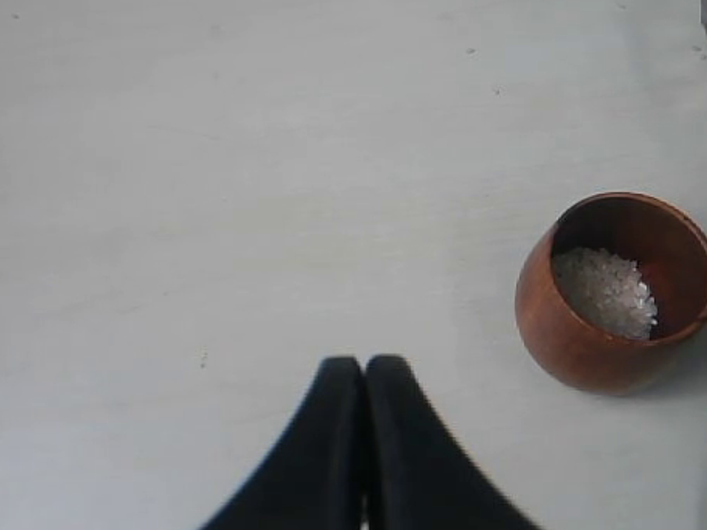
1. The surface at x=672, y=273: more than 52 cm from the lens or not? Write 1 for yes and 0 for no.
0
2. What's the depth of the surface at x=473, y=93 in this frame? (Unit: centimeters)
43.5 cm
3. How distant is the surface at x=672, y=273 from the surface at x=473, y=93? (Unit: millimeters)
158 mm
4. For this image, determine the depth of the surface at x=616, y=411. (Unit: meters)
0.359 m
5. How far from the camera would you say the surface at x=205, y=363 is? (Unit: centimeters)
37.5 cm
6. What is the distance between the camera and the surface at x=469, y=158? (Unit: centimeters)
41.7 cm
